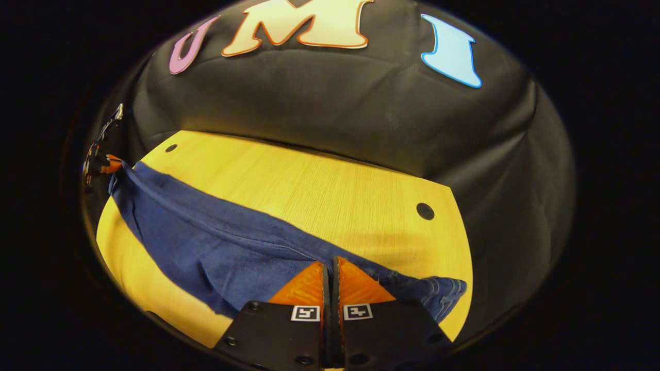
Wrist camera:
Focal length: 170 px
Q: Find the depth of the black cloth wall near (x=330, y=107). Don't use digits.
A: Two hundred eighty-two millimetres
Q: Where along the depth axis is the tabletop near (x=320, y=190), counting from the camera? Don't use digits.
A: Three hundred nine millimetres
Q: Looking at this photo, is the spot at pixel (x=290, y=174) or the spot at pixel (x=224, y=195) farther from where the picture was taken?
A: The spot at pixel (x=290, y=174)
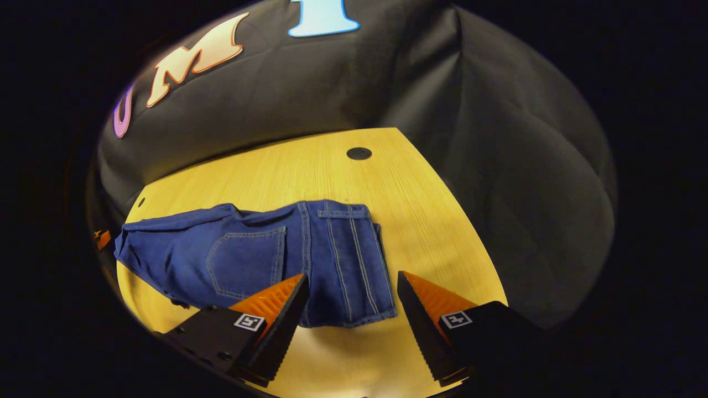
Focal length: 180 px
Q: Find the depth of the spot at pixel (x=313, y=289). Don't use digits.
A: One hundred sixty-one millimetres
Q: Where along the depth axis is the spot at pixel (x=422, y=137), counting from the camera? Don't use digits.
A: Four hundred sixty-two millimetres
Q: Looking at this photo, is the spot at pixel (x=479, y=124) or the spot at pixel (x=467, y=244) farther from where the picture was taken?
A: The spot at pixel (x=479, y=124)
